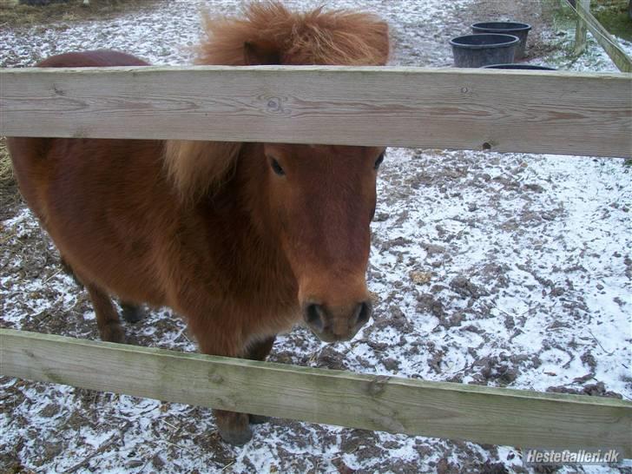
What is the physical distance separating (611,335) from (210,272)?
94.6 inches

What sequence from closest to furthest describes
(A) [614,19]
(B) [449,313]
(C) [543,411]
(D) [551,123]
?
(D) [551,123] → (C) [543,411] → (B) [449,313] → (A) [614,19]

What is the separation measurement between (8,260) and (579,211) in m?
4.63

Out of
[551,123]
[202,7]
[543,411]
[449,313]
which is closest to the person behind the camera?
[551,123]

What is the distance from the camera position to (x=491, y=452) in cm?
240

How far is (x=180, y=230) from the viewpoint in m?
2.19

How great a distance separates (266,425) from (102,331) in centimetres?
135

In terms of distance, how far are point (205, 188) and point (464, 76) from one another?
3.79 ft

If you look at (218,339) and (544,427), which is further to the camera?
(218,339)

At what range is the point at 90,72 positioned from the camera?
1401 millimetres

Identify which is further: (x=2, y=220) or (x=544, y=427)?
(x=2, y=220)

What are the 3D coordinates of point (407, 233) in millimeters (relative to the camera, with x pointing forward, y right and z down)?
(3990, 743, -32)

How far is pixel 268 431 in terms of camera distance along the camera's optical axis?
8.75 feet

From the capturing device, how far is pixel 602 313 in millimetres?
3100

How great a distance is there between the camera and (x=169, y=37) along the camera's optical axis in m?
7.50

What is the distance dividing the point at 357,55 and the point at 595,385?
7.24 ft

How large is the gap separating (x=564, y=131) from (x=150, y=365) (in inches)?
59.7

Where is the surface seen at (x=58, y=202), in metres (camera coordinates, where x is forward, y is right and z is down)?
(2.64, -1.38, -0.18)

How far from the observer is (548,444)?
155 cm

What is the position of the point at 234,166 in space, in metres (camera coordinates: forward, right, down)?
(2.03, -0.33, -0.29)

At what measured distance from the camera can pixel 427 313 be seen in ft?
10.7

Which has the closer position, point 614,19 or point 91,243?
point 91,243

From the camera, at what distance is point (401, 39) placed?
284 inches
